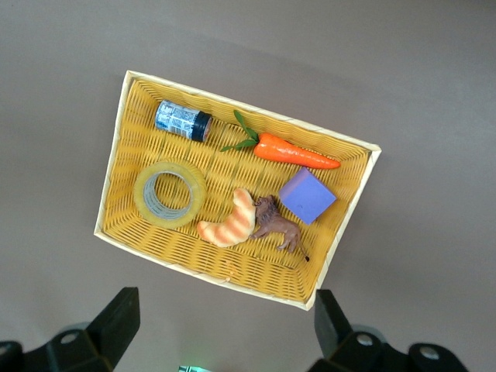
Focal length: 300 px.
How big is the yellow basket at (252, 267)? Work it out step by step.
Physical size ~ 38.3 cm
Edge pixels: (110, 157), (344, 229)
Apparent size = sqrt((344 - 110)**2 + (229 - 157)**2) = 245 px
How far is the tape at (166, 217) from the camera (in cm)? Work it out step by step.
Physical size ~ 11.7 cm
Edge pixels: (133, 194), (205, 194)
Apparent size = 205 - 133 = 72 px
Distance from the camera = focal length * physical size / apparent size = 300 * 11.7 / 72 = 48.8 cm
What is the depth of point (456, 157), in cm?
49.3
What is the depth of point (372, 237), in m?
0.534
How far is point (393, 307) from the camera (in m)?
0.561
